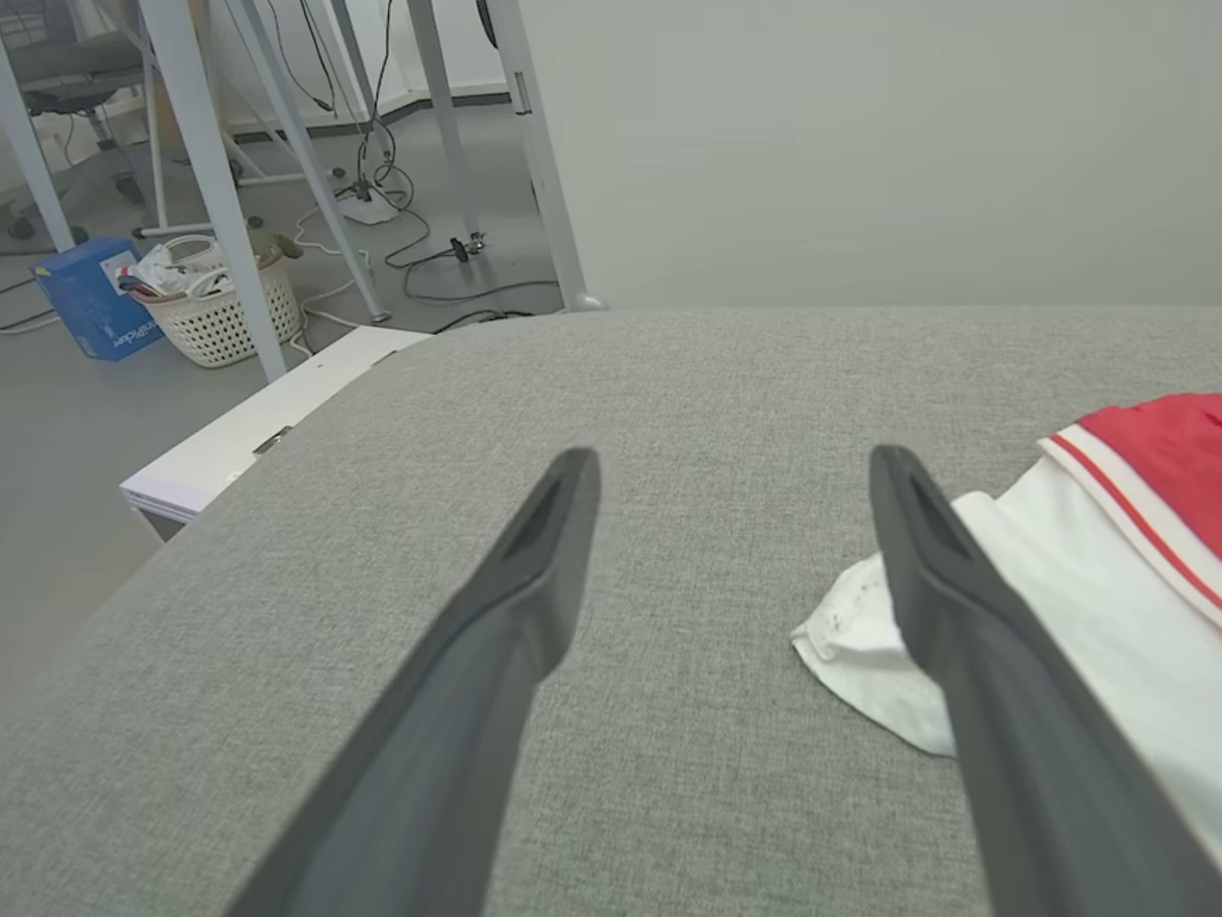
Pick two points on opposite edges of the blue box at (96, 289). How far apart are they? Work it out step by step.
True span ≈ 21.2 cm
Edge pixels: (77, 245), (126, 354)
Span in pixels = √((126 - 77)² + (354 - 245)²) = 120 px
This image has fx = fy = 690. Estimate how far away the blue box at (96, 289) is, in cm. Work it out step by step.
Depth = focal length · true span / span in pixels = 690 · 21.2 / 120 = 121.9 cm
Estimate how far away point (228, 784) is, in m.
0.191
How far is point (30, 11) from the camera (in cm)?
174.0
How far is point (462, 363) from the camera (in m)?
0.387
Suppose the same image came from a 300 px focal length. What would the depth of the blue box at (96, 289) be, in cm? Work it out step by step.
Depth = focal length · true span / span in pixels = 300 · 21.2 / 120 = 53.0 cm
